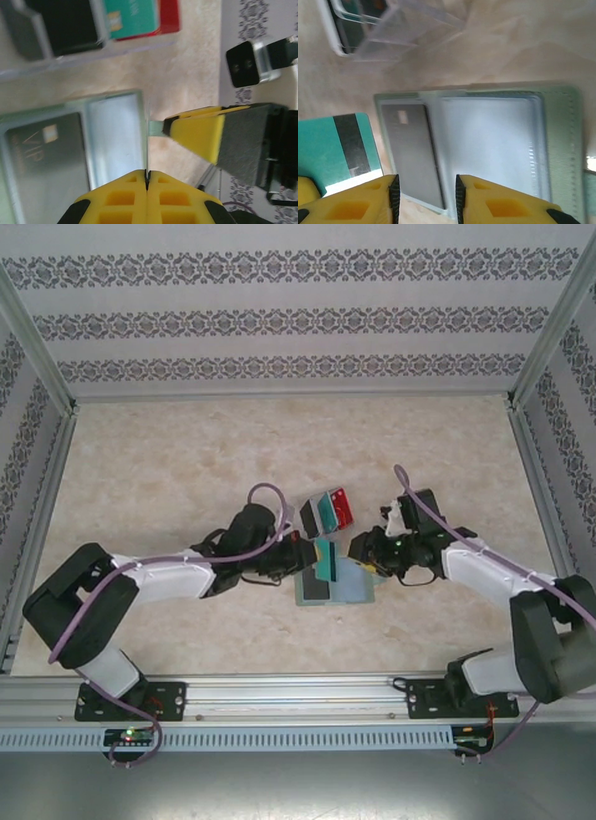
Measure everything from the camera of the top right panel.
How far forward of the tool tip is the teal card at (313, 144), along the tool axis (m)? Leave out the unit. 0.027
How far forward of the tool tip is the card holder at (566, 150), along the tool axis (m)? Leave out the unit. 0.017
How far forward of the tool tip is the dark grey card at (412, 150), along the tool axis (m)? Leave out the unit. 0.079
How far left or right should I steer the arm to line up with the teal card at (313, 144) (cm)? left by 6.0
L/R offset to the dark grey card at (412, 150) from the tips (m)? left by 0.012
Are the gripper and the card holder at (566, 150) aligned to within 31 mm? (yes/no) no
